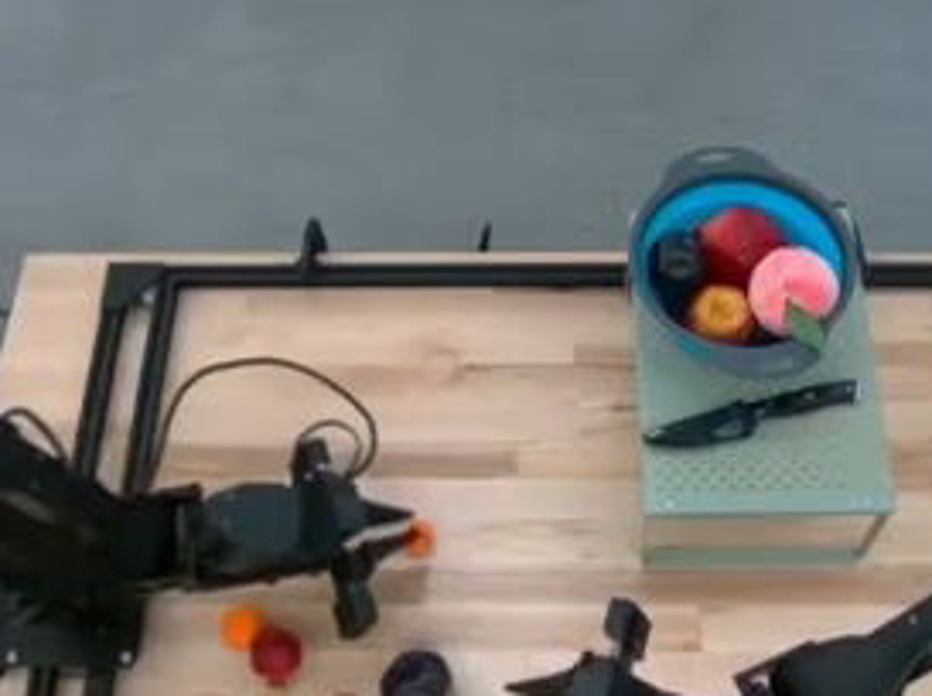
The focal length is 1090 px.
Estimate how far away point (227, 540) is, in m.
0.84
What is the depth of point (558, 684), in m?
0.82
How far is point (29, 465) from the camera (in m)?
0.75
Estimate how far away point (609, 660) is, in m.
0.80
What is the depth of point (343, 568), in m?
0.96
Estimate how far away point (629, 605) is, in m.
0.81
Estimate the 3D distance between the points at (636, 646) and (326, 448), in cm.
35.1
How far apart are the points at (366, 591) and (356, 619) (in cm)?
2.5
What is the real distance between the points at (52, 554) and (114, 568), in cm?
7.3
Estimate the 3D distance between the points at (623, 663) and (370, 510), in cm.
30.2
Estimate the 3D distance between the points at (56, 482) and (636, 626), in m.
0.43
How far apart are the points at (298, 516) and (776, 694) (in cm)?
42.8
